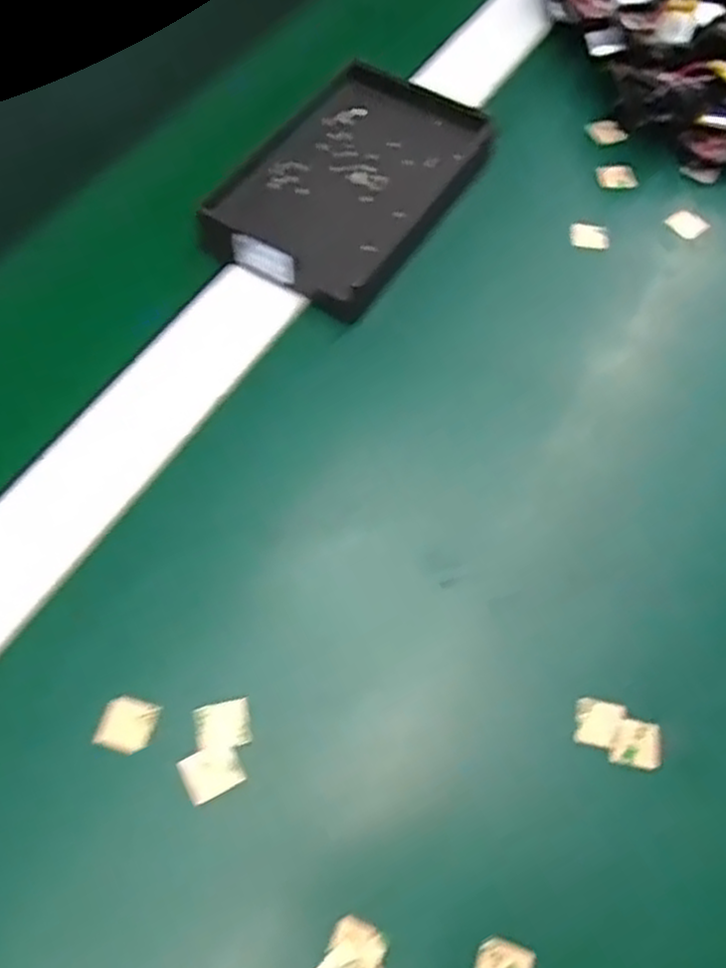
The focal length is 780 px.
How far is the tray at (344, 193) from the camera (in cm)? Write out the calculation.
Edges: (424, 87), (267, 280)
True size ≈ 12.3 cm
Size in pixels = √((424 − 267)² + (280 − 87)²) = 249 px
Distance = focal length × true size / size in pixels = 780 × 12.3 / 249 = 38.5 cm
